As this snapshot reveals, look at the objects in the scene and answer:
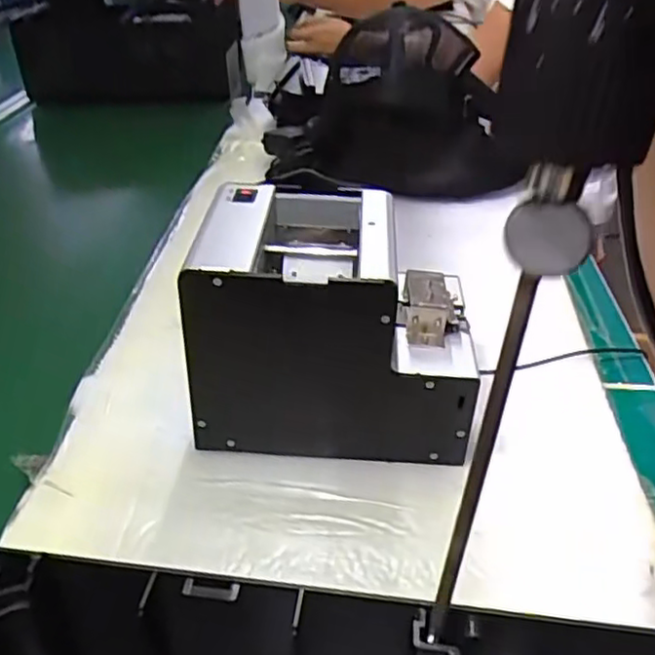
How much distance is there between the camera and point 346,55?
3.347 ft

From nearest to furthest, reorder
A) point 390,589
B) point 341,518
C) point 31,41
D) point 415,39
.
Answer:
point 390,589 → point 341,518 → point 415,39 → point 31,41

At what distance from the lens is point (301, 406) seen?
17.15 inches

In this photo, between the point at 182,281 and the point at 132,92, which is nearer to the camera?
the point at 182,281

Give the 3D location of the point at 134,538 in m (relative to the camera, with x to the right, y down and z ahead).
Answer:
(-0.114, 0.125, 0.403)

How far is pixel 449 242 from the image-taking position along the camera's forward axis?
29.27 inches

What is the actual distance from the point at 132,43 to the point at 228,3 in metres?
0.185

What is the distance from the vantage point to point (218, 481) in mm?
440

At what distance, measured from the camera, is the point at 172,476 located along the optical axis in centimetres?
44.4

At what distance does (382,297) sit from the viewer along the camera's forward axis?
38.2cm

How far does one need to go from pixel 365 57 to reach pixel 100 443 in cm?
75.6

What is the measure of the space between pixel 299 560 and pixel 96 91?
1.077 m

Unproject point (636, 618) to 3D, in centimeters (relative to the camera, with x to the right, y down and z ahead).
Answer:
(16.8, 15.8, 36.9)

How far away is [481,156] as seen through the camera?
2.584 feet

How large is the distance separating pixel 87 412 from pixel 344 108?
43.7cm

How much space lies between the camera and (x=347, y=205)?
47.7 cm

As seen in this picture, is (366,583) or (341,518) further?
(341,518)

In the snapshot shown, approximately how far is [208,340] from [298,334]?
0.181ft

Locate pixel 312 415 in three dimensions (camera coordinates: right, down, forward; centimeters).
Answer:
(-1.0, 5.7, 43.9)

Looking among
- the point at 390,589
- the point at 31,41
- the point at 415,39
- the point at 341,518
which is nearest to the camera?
the point at 390,589

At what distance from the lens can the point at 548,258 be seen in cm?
15.5

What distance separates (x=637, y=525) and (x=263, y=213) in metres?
0.307
